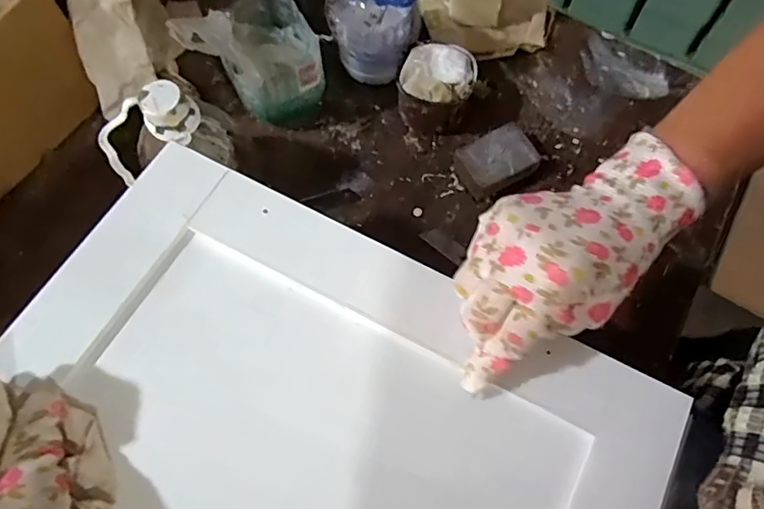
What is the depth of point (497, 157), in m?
0.483
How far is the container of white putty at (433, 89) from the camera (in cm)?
49.9
